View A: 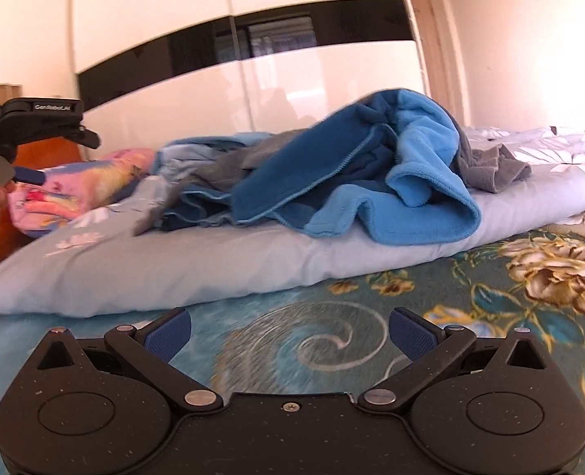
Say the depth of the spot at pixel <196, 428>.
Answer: 1.8 in
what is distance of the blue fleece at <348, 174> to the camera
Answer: 15.2 in
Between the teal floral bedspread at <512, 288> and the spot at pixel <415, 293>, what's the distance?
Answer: 4.0 in
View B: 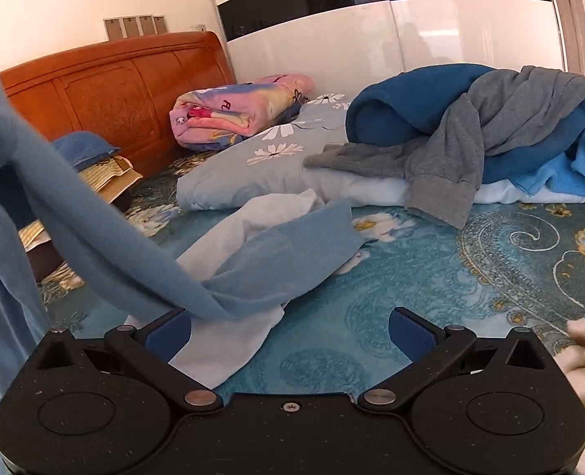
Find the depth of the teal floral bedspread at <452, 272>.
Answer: 11.6 in
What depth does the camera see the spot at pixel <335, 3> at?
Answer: 53.4 in
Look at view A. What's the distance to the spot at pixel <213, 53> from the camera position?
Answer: 56.1 in
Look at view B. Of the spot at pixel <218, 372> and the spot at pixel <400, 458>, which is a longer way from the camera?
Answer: the spot at pixel <218, 372>
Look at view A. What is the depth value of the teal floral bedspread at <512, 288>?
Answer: 9.2 in
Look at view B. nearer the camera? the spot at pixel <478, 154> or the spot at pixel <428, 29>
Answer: the spot at pixel <478, 154>
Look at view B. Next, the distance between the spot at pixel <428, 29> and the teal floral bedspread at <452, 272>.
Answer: 63.8 in
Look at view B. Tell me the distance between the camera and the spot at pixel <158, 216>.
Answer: 27.7 in
